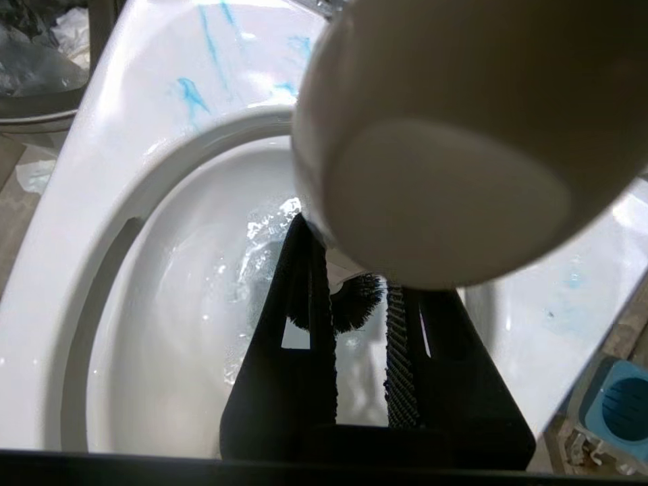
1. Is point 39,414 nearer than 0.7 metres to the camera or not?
Yes
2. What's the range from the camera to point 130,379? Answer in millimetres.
Approx. 380 millimetres
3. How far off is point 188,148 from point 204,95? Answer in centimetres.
Approx. 3.8 centimetres
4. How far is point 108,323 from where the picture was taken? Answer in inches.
Approx. 13.9 inches
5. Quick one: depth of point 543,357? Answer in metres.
Approx. 0.309 metres
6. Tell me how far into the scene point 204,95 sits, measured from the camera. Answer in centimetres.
Approx. 29.2 centimetres
